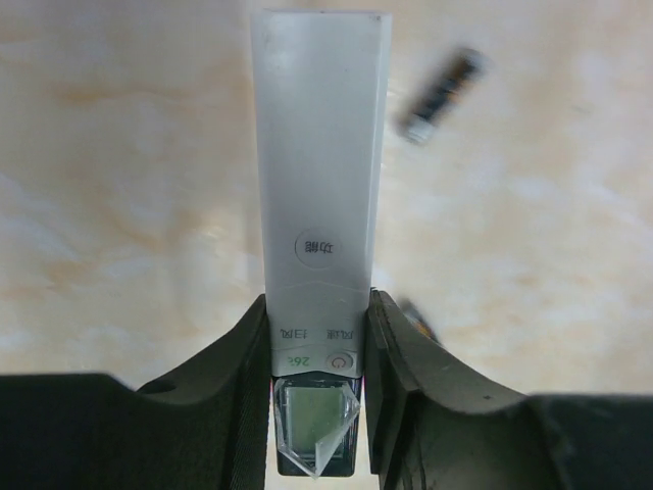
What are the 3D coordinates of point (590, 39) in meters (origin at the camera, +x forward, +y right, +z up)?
(0.196, 0.118, 0.092)

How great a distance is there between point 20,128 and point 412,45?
0.147 meters

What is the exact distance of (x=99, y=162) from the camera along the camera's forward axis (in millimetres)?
163

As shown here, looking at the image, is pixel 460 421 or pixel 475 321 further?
pixel 475 321

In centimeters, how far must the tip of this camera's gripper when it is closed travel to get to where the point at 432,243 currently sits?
9.5

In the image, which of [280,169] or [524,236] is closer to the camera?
[280,169]

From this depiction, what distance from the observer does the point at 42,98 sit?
14.8 cm

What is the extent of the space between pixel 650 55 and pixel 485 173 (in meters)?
0.096

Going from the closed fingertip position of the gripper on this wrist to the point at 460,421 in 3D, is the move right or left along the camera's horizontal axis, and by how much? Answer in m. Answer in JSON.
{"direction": "right", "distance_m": 0.019}

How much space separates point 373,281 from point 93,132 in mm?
141

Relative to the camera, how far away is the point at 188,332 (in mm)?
209

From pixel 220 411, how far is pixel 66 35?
5.55 inches

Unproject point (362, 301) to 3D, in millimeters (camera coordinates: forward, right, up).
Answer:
(118, 10, -15)

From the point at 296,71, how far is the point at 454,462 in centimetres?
7.7

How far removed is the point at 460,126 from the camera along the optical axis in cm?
19.8

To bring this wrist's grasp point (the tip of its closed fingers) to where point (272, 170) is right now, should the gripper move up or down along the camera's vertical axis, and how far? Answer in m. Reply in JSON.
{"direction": "up", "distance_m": 0.036}

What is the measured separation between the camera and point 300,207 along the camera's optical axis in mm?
104

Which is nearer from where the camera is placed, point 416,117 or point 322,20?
point 322,20

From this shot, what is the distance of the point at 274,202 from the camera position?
0.104m

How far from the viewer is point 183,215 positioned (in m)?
0.181

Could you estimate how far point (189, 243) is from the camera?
0.615 ft

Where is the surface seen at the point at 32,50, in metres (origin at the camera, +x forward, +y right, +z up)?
(0.141, -0.096, 0.063)

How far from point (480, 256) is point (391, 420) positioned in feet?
0.501

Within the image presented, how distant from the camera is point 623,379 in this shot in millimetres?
341

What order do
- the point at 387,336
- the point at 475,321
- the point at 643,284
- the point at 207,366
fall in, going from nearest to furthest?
the point at 207,366, the point at 387,336, the point at 475,321, the point at 643,284

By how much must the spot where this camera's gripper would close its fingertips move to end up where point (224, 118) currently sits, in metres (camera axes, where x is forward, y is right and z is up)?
(0.019, -0.038, 0.068)

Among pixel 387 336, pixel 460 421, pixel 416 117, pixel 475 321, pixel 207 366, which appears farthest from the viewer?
pixel 475 321
